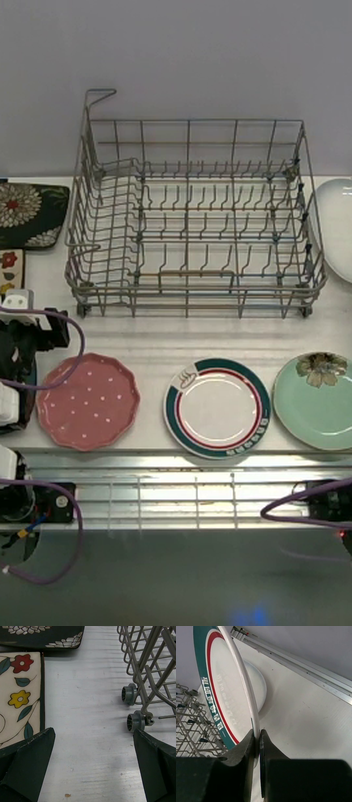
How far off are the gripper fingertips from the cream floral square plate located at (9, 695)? The fingertips are 162 mm from the cream floral square plate located at (9, 695).
